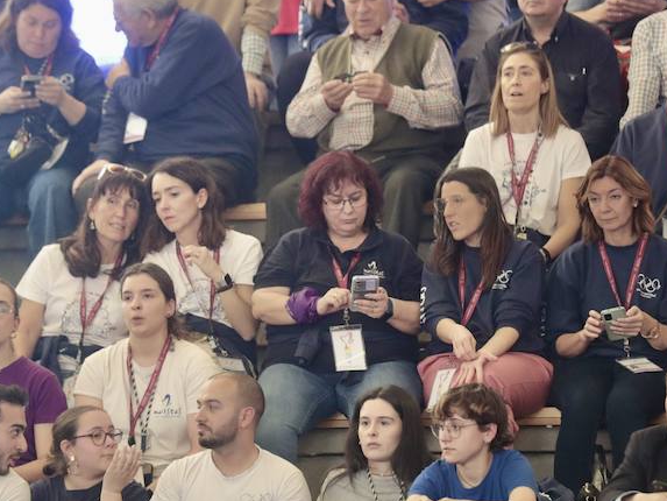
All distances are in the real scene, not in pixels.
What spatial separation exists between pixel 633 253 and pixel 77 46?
13.6 ft

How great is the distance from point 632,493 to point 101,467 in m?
2.02

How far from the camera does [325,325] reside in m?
14.6

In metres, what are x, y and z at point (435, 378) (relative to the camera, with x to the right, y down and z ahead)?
(0.32, 0.40, 14.19)

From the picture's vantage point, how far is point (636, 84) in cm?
1668

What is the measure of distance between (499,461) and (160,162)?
3.85 metres

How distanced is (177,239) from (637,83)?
2.08 metres

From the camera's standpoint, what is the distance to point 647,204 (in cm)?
1469

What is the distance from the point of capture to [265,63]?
60.7ft

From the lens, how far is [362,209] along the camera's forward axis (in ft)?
49.1

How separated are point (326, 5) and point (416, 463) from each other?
17.3 ft

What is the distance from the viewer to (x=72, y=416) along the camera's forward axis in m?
13.4

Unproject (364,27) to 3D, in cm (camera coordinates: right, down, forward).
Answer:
(12, -83, 1690)

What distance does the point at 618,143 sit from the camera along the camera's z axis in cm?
1604

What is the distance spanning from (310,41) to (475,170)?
347cm

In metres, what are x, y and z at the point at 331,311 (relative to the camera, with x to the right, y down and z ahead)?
(-0.01, 0.20, 14.53)

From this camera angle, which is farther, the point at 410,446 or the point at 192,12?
the point at 192,12

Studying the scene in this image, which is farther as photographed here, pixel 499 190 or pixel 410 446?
pixel 499 190

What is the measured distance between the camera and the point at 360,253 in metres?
15.0

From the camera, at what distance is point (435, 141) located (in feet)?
55.0
